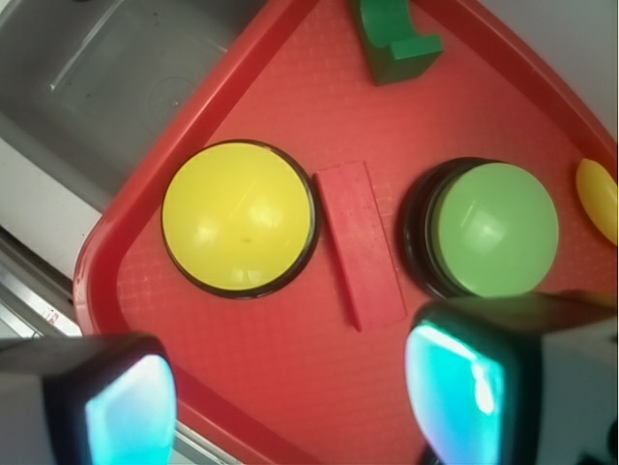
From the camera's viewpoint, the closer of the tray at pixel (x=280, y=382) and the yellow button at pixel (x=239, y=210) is the yellow button.
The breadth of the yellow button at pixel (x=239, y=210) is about 7.3 cm.
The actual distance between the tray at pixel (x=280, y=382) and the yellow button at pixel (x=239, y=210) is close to 10.5 cm.
